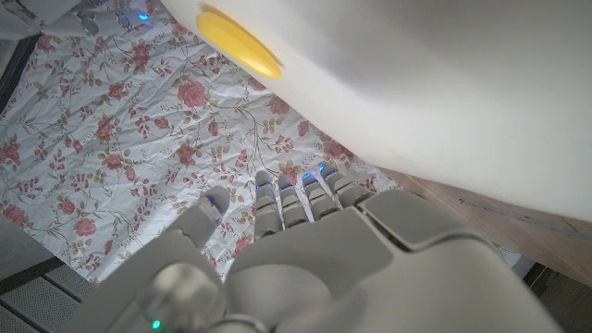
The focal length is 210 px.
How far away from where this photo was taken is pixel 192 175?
64.3 cm

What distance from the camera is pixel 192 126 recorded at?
0.652 metres

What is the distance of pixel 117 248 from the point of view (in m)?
0.674

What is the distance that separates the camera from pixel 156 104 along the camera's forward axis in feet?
2.118

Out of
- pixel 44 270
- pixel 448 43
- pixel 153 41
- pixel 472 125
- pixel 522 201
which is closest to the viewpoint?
pixel 448 43

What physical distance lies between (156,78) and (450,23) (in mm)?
763

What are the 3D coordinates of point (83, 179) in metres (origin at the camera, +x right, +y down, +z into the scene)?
(-0.670, 0.025, 0.668)

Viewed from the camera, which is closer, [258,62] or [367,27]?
[367,27]

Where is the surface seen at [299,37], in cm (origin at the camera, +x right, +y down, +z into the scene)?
(0.8, -12.2, 20.5)

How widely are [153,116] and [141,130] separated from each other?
0.190 feet

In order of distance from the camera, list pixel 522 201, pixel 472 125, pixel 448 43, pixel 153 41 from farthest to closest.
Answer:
pixel 153 41 > pixel 522 201 > pixel 472 125 > pixel 448 43

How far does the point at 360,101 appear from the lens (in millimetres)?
245

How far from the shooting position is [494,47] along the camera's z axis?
0.097 m

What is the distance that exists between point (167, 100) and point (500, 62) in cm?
74.4

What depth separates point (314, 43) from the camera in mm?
199

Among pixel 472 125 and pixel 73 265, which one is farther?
pixel 73 265

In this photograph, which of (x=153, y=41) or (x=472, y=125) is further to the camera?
(x=153, y=41)

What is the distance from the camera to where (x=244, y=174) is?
0.629 m

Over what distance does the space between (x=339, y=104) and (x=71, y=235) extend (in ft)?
3.046

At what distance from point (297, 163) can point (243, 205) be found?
0.665ft

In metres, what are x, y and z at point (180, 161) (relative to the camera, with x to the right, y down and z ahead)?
(-0.348, -0.029, 0.651)

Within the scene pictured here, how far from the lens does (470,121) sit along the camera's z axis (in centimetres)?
15.4

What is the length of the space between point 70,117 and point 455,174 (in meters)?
1.023
